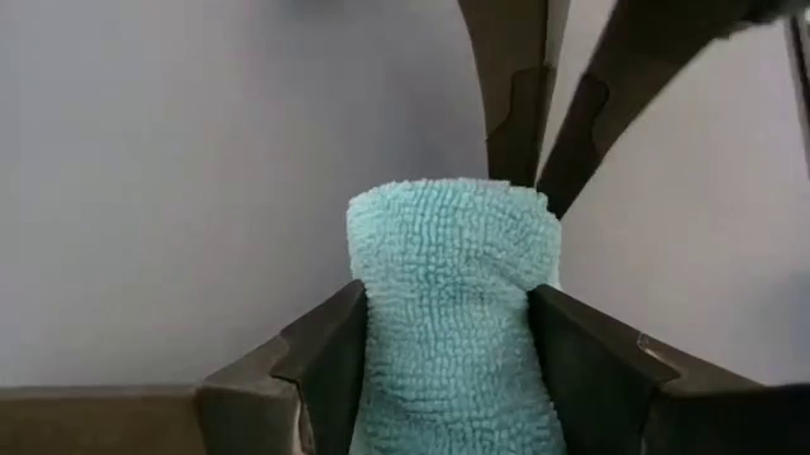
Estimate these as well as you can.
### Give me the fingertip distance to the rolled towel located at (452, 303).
about 0.8 in

